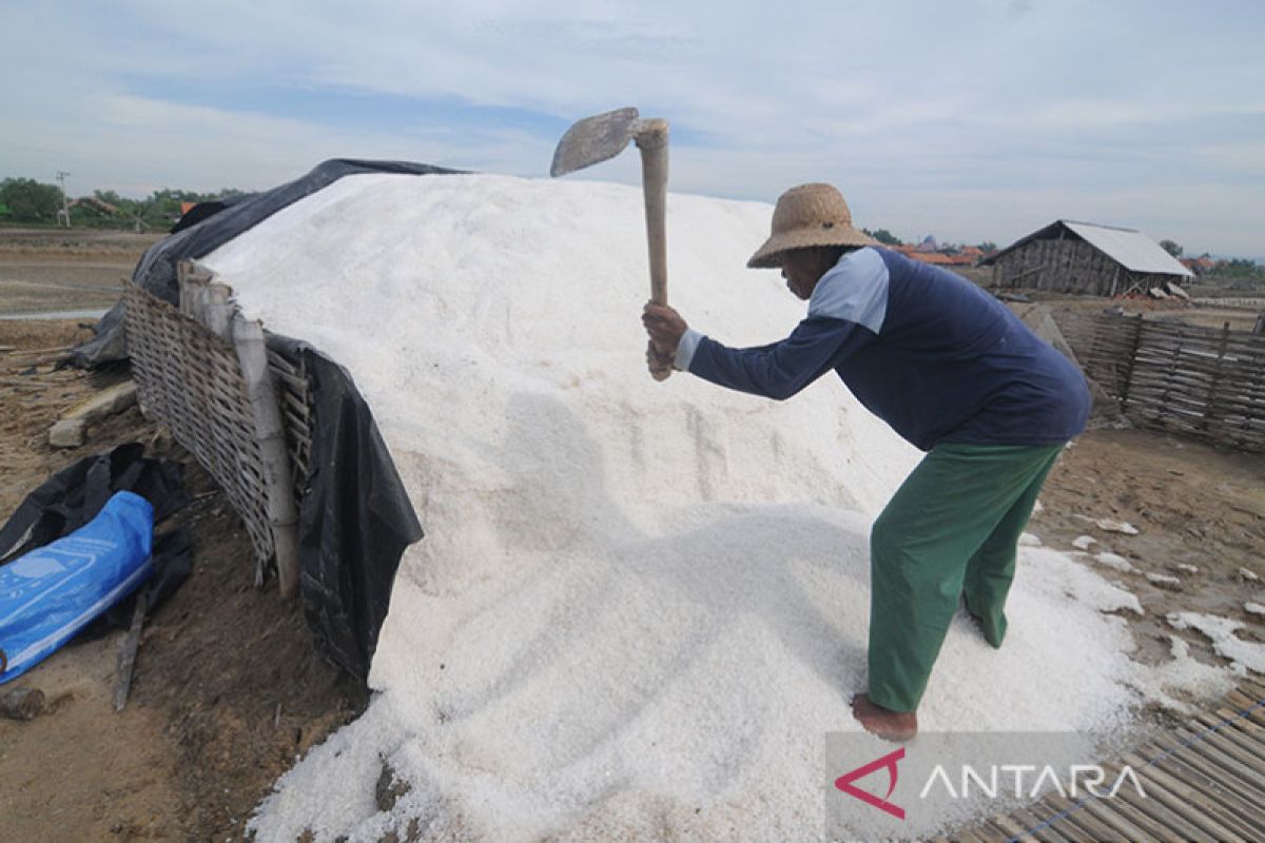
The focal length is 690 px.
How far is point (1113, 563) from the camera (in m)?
3.117
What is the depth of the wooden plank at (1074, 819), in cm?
161.0
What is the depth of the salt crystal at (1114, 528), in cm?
357.2
